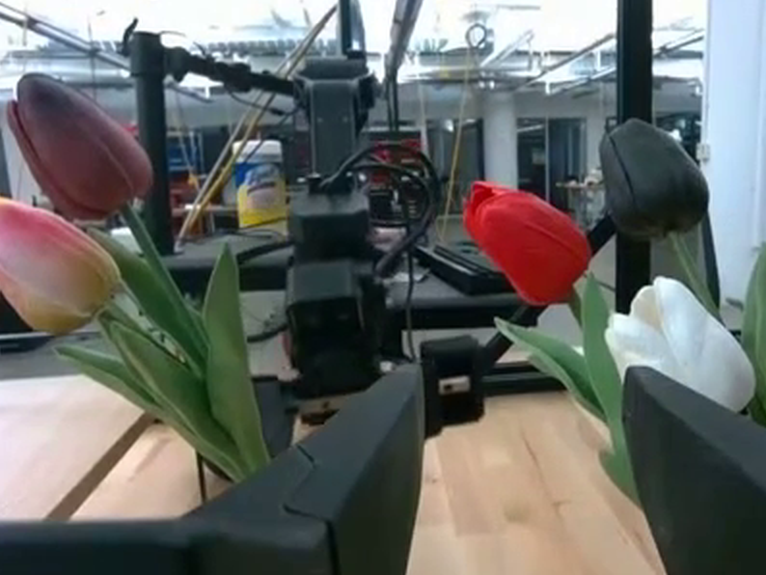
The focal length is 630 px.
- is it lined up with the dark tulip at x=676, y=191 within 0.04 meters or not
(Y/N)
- N
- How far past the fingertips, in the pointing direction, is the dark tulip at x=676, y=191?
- 15.0 centimeters
